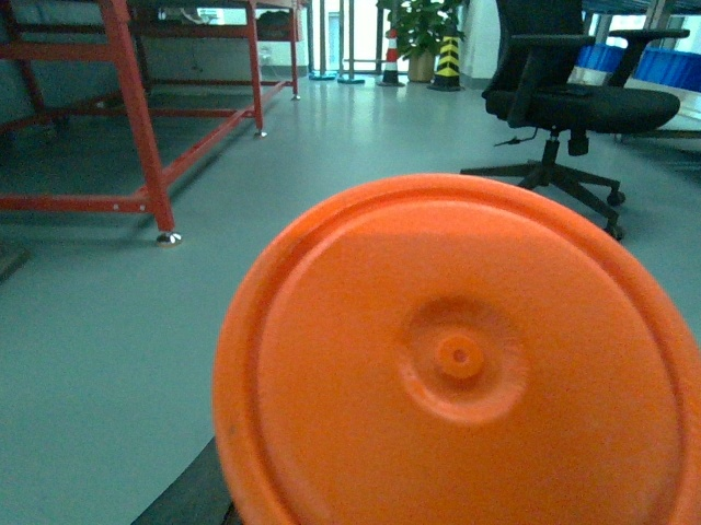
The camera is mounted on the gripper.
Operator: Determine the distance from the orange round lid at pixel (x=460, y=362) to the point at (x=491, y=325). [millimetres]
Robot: 8
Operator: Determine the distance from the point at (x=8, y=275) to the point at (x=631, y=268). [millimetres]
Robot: 1568
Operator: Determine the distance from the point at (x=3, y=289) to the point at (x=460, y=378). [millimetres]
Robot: 1481
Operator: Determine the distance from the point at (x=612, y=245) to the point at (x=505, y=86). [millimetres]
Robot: 1717
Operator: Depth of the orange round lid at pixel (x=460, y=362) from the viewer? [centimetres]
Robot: 6.8
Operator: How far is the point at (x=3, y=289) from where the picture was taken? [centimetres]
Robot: 118.4
